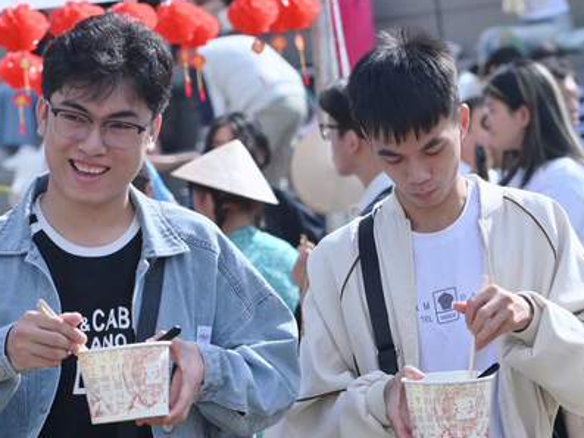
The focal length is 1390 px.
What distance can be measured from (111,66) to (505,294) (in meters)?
0.91

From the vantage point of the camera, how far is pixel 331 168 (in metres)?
6.54

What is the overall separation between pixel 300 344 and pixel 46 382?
78 centimetres

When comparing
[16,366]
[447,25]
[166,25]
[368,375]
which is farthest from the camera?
[447,25]

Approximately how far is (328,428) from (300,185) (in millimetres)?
3628

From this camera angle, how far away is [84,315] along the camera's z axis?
2.76 m

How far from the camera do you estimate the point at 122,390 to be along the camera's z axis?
250 cm

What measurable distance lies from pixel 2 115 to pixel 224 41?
372 centimetres

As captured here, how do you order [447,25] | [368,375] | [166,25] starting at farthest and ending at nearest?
[447,25]
[166,25]
[368,375]

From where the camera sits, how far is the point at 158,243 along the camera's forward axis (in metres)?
2.83

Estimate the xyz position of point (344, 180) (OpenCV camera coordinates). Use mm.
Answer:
(248, -183, 6493)

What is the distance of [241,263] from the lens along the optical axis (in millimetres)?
2972

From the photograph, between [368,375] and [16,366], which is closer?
[16,366]

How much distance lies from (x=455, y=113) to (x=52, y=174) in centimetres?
90

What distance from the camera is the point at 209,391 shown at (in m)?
2.69

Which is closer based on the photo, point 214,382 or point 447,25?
point 214,382

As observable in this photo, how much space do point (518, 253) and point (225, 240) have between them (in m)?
0.64

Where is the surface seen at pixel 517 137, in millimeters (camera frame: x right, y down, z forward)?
(891, -324, 5503)

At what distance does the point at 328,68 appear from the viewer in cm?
636

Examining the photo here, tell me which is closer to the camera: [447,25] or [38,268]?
[38,268]

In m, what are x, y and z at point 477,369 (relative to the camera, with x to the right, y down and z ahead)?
(0.41, 0.33, 3.05)

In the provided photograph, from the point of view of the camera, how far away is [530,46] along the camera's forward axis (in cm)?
982

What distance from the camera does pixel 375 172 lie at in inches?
190
